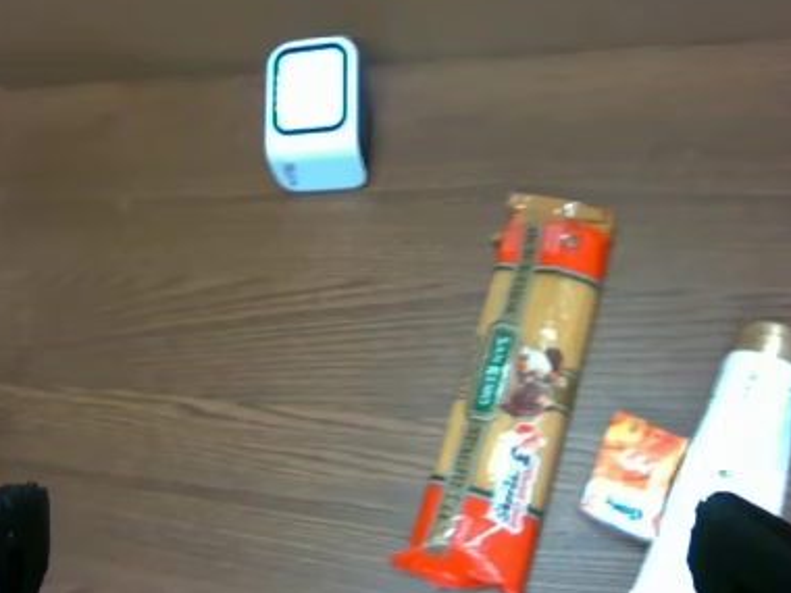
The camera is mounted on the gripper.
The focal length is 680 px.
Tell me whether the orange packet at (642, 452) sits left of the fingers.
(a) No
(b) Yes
(a)
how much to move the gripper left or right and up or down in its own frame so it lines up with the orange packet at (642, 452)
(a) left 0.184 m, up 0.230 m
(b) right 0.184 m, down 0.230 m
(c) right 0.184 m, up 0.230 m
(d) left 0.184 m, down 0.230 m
(b)
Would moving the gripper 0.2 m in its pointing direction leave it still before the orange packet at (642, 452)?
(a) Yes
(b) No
(a)
